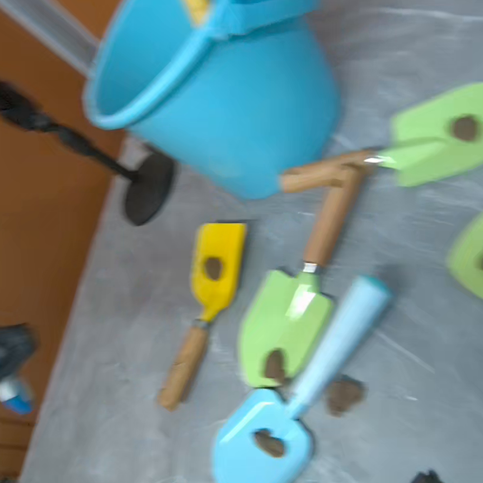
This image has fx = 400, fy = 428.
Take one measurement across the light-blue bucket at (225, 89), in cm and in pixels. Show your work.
Actual size ≈ 24.3 cm
Opposite edges: (123, 0), (339, 109)
Size in pixels = √((339 − 123)² + (109 − 0)²) = 242 px
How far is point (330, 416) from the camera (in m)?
0.298
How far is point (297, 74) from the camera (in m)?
0.331
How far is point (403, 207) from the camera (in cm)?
31.6
